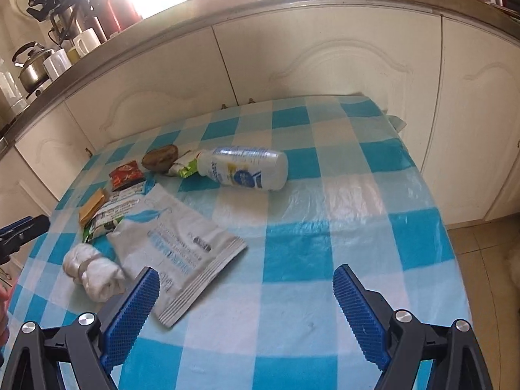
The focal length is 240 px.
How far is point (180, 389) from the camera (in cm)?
12.7
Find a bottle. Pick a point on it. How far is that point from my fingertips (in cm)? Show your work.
Where the fingertips would meet: at (250, 270), depth ≈ 12.9 cm
Bottle: at (235, 165), depth ≈ 22.4 cm
Forward = object depth - fingertip depth = 22.4 - 12.9 = 9.5 cm
Right of the fingertips ≈ -1.4 cm
Down from the fingertips ≈ -7.6 cm
Straight-line distance = √(forward² + right² + down²) = √(9.5² + (-1.4)² + (-7.6)²) = 12.2 cm
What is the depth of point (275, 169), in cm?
21.2
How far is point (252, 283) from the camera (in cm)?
17.6
